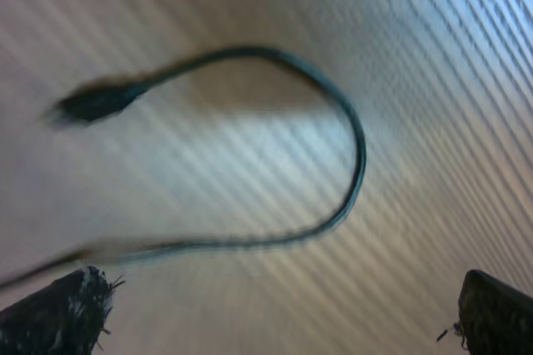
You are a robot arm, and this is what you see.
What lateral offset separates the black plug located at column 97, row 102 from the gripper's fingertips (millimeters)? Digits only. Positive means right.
-93

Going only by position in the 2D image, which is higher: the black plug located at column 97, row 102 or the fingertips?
the black plug located at column 97, row 102

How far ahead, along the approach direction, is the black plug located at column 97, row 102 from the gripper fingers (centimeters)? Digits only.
9.3

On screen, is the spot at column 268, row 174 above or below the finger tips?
above

